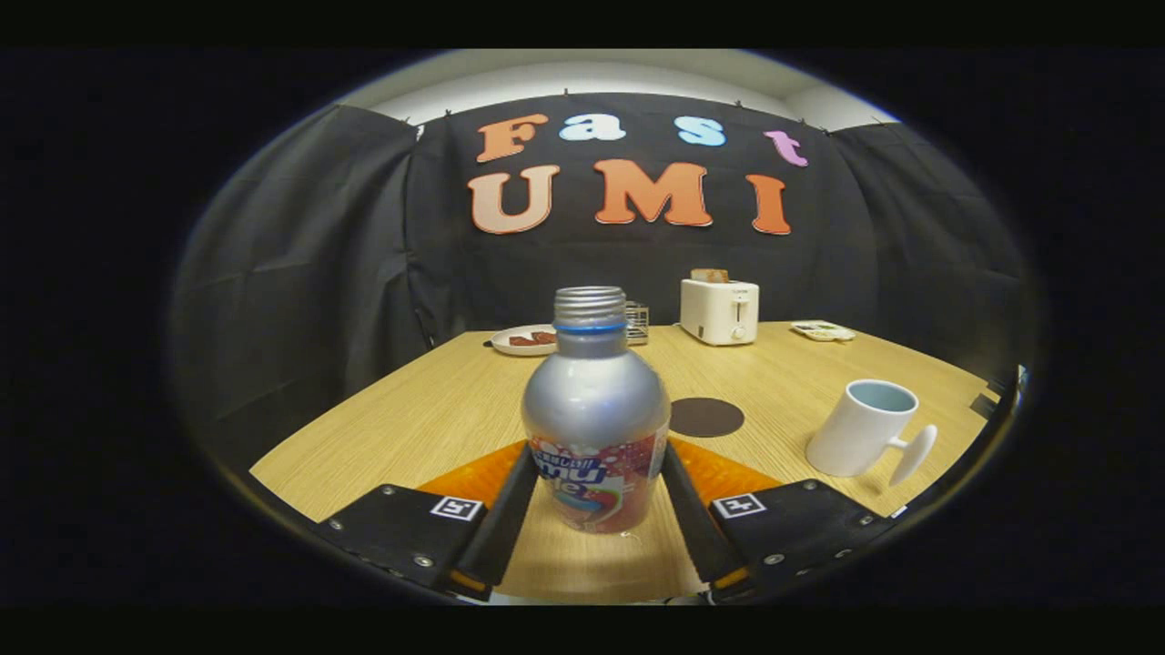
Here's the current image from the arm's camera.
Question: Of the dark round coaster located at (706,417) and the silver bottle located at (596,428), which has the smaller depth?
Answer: the silver bottle

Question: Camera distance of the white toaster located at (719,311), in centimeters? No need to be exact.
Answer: ~52 centimeters

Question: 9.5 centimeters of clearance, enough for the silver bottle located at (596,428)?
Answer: yes

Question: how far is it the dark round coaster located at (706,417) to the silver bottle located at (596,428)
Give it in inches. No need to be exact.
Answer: ~8 inches

